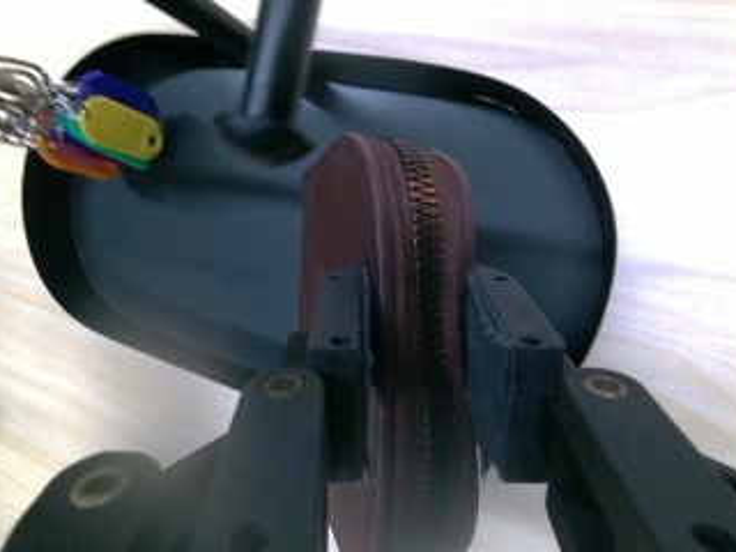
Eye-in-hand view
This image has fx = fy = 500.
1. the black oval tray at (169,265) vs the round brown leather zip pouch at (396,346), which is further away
The black oval tray.
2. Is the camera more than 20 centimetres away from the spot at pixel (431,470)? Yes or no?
No.
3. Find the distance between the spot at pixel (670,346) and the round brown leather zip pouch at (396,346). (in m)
About 0.144 metres.
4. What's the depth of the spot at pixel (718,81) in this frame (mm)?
About 185 millimetres.
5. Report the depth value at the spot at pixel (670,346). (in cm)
About 19.1 centimetres.
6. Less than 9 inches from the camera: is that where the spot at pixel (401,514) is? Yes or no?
Yes.
